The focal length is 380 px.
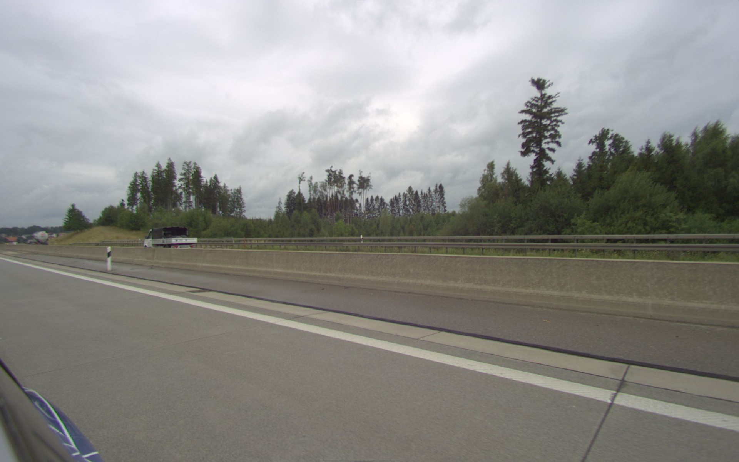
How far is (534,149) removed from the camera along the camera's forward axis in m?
57.6

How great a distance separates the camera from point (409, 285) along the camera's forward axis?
353 inches

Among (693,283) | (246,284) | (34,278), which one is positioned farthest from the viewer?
(34,278)

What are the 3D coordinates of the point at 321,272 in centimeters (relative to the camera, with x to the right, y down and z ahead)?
(-122, 118, 1108)

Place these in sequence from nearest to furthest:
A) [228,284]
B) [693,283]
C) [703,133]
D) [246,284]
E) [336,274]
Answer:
[693,283]
[336,274]
[228,284]
[246,284]
[703,133]

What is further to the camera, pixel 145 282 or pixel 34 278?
pixel 34 278

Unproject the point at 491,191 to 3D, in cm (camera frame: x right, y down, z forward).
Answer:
(1795, -528, 5392)

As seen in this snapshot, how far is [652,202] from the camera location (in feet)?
118

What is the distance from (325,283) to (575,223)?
3863 centimetres

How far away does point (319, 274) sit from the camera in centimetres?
1111

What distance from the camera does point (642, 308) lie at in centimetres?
611

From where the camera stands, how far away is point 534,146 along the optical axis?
57.4 m

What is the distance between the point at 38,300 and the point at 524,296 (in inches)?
447

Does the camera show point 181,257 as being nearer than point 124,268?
Yes

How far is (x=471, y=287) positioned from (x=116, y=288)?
1025cm

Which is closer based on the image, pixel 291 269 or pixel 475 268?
pixel 475 268

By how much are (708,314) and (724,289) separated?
1.37 feet

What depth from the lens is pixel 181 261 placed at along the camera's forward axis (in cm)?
1711

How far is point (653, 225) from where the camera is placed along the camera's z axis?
34.1 metres

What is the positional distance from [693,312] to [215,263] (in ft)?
46.7

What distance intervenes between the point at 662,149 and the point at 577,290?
4713 centimetres

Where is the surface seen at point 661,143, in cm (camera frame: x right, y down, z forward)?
(3944, -1107, 5086)

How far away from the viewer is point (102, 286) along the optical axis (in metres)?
12.2
